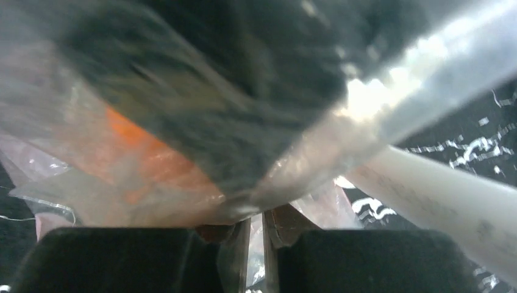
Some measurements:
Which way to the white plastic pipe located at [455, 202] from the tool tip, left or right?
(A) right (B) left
A
